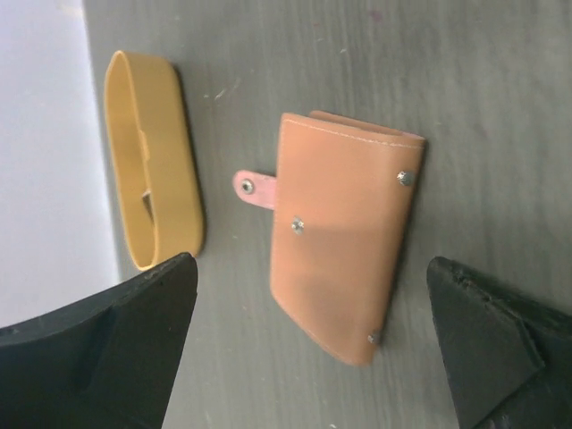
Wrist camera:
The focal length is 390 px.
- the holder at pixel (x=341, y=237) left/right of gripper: right
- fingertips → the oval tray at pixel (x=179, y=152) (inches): 8.4
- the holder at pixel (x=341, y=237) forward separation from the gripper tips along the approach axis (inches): 0.7
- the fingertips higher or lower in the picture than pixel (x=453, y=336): higher
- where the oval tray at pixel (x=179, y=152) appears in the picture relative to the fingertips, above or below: above
